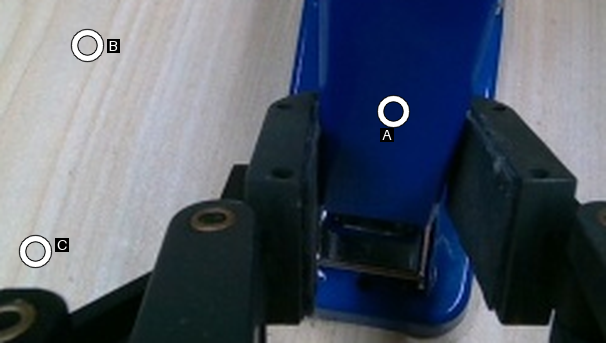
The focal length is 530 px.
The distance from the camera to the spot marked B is 0.164 metres.
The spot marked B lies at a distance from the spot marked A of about 0.119 metres.
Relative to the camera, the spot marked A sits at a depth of 0.079 metres.
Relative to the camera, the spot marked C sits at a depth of 0.142 metres.
